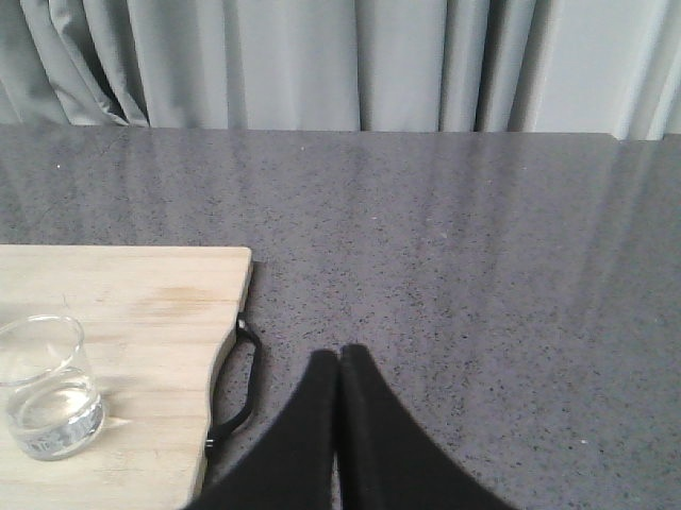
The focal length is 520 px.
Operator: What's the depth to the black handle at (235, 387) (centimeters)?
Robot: around 34.0 cm
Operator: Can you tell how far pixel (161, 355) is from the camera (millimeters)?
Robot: around 338 mm
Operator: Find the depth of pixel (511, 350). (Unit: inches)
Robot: around 14.6 in
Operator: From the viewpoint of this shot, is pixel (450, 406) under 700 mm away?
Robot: yes
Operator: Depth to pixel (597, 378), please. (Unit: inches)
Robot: around 13.7 in
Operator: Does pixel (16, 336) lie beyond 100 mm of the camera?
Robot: yes
